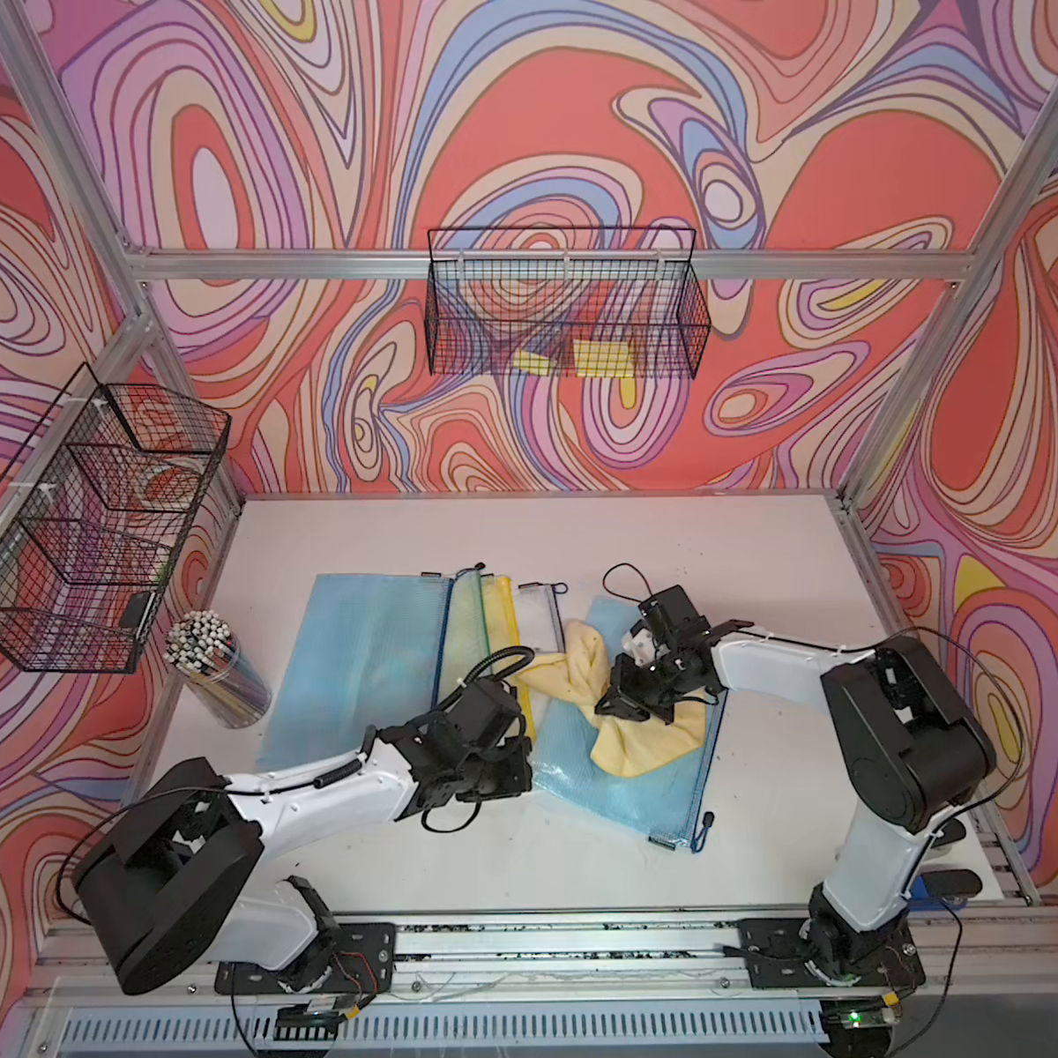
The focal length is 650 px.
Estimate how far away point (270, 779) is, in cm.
50.2
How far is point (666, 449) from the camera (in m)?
1.196
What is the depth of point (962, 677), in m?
0.975
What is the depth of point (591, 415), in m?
1.146
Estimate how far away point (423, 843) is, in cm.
84.0
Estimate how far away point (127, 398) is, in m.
0.945
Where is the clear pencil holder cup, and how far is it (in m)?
(203, 648), 0.809 m
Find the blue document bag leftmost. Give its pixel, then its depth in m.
(362, 656), 1.013 m
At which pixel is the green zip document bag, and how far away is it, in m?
(465, 643), 1.012 m
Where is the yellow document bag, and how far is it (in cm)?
(500, 613), 105.2 cm
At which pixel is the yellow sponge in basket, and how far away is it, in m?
(607, 353), 0.930 m
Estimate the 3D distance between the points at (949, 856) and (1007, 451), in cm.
54.0
